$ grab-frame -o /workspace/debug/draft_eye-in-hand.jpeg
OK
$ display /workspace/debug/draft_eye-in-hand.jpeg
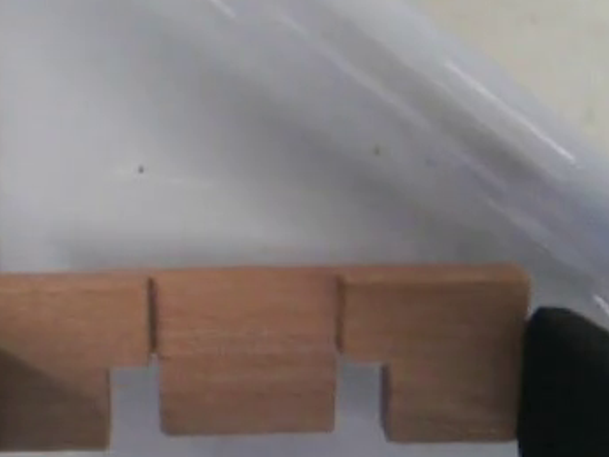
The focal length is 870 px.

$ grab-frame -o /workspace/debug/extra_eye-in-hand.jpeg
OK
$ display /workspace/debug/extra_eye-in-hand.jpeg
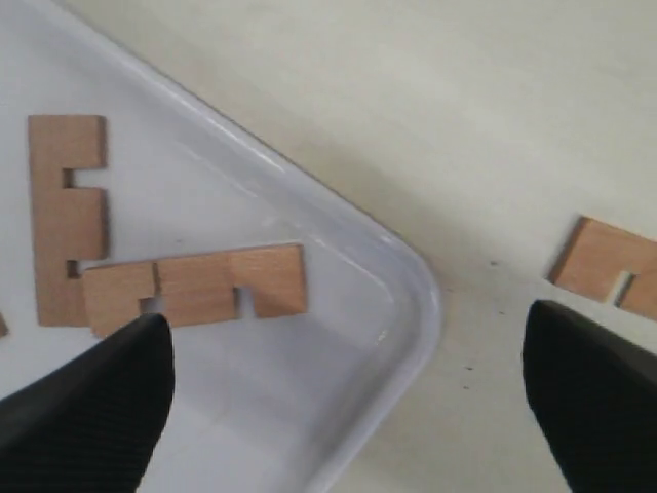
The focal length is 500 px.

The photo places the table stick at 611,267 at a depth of 17.3 cm.
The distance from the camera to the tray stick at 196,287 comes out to 18.1 cm.
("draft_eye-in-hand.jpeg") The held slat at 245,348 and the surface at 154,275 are 1.6 cm apart.
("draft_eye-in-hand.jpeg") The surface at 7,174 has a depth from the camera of 14.1 cm.
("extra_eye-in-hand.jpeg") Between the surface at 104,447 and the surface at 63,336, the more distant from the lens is the surface at 63,336.
